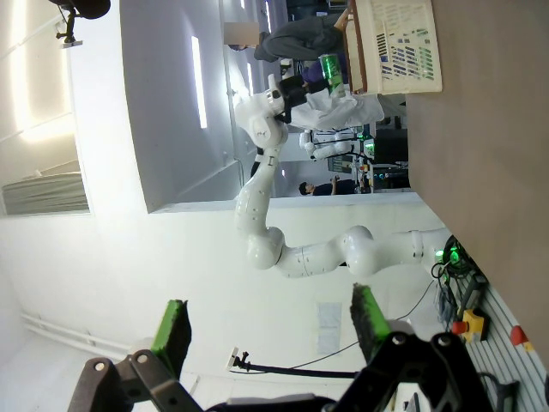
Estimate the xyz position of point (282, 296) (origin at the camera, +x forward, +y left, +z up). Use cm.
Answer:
(229.1, -6.0, -64.5)

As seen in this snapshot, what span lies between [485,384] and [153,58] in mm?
2944

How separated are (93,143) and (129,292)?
1361mm

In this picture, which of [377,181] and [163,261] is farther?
[377,181]

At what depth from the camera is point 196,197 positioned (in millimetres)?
3058

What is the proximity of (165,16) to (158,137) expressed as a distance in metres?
1.24

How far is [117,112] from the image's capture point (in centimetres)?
201.3

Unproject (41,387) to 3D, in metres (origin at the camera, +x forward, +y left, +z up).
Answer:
(2.393, 2.698, -2.032)

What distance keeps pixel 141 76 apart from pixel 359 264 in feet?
7.14

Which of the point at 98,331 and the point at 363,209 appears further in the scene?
the point at 98,331

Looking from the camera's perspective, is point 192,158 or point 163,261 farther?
point 192,158

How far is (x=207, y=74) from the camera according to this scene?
11.205 feet

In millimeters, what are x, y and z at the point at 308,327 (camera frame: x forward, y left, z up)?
(2366, -271, -934)

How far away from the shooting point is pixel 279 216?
203.6cm

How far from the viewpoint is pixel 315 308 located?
7.501ft

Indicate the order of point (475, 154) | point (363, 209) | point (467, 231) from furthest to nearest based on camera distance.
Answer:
point (363, 209) > point (467, 231) > point (475, 154)

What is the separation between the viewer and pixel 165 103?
2.51 metres

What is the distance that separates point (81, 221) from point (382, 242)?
8.365 feet

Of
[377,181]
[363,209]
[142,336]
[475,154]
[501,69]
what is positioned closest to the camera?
[501,69]

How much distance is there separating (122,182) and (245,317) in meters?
1.46

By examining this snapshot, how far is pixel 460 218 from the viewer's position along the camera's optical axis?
0.62m

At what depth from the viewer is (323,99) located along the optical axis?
6.155ft

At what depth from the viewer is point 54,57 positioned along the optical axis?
2378 millimetres
